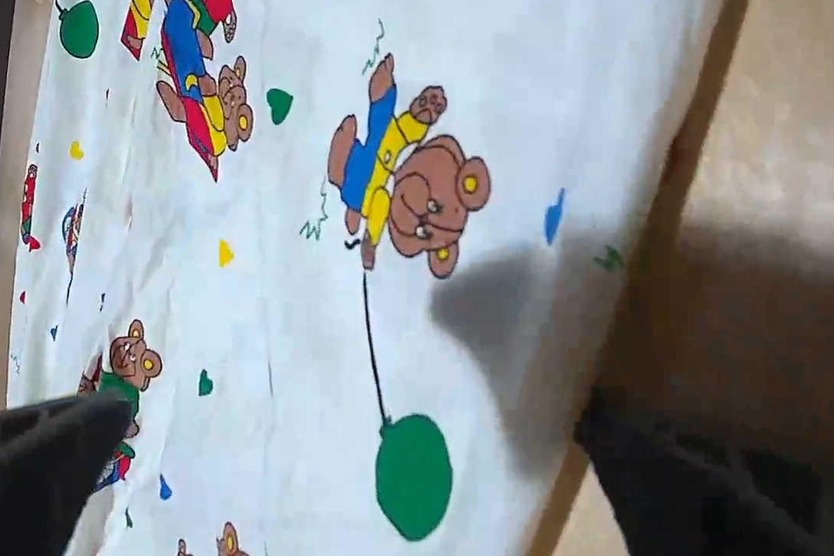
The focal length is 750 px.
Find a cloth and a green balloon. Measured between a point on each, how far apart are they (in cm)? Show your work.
Cloth: at (355, 160), depth ≈ 17.5 cm
Green balloon: at (411, 467), depth ≈ 15.6 cm
Gap across the image ≈ 6.7 cm
Depth gap = 17.5 − 15.6 = 1.9 cm
Distance = √(gap across the image² + depth gap²) = √(6.7² + 1.9²) = 7.0 cm
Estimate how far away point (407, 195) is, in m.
0.159
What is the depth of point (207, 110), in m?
0.234
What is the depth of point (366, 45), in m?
0.172
